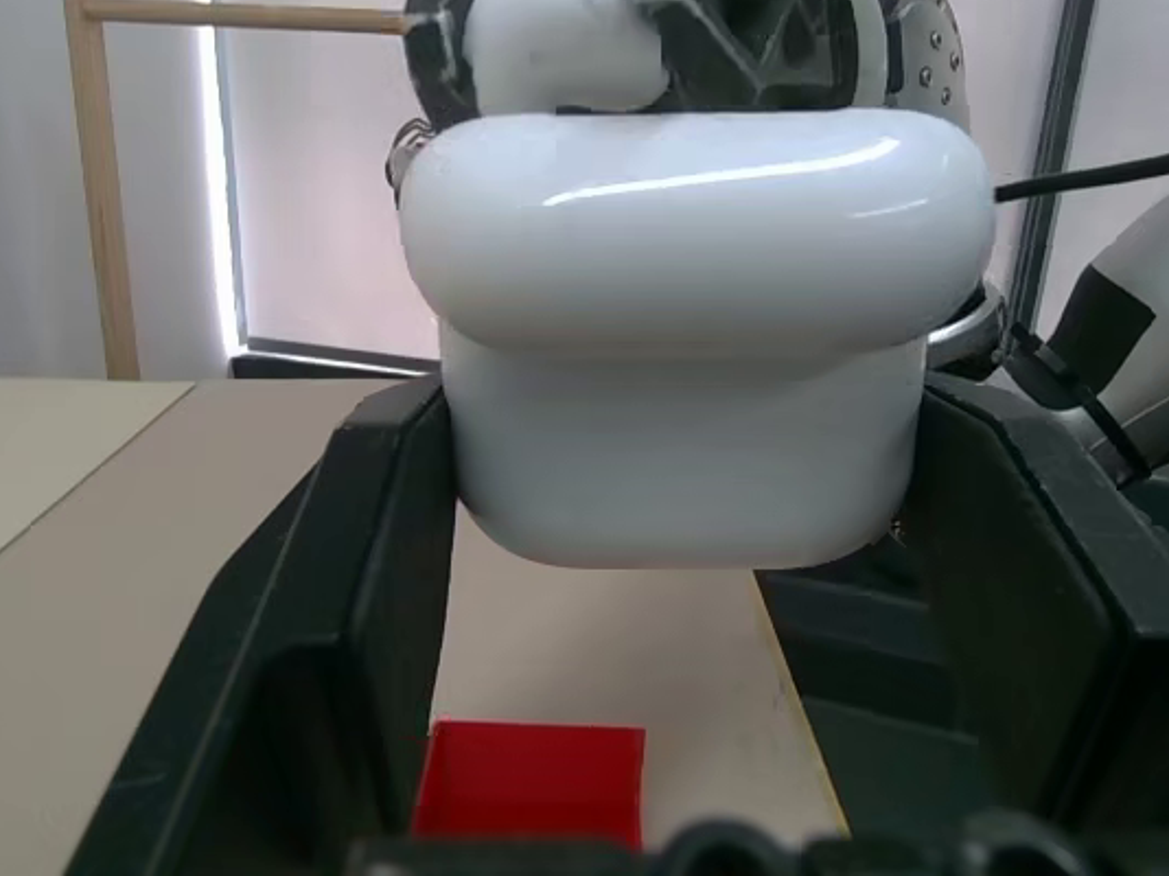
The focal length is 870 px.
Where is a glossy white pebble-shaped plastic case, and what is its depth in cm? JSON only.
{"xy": [690, 305], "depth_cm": 7.3}
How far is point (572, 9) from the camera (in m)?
0.080
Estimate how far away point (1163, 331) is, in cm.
28.8
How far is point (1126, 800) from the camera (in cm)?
6.4
